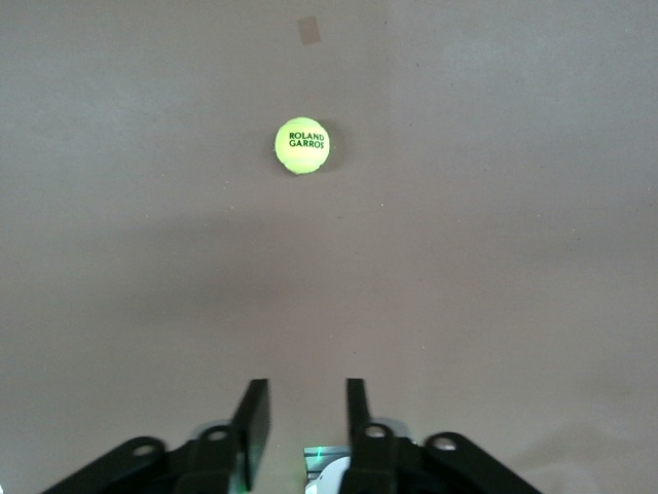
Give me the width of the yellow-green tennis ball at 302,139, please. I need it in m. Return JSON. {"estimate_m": 0.065}
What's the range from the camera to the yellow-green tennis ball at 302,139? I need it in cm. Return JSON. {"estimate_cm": 47.6}
